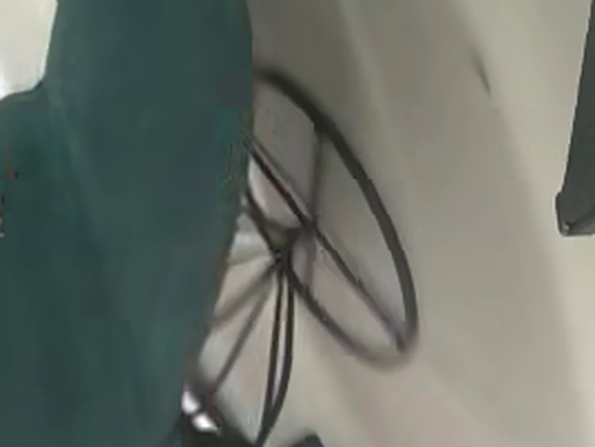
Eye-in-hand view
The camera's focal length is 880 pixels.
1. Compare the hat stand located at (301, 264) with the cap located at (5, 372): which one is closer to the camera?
Looks like the cap.
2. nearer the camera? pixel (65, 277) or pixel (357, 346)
Should be pixel (65, 277).
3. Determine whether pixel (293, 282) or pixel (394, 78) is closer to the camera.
Pixel (394, 78), by the look of it.
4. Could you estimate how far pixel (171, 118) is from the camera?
The depth is 20.9 centimeters.
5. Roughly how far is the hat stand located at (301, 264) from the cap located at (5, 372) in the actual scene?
Roughly 17.8 centimeters.
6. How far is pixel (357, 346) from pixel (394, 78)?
That's roughly 16.2 centimeters.
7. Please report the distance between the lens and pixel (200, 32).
Pixel (200, 32) sits about 20.6 centimeters away.
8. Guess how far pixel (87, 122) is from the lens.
I'd estimate 21.9 centimeters.
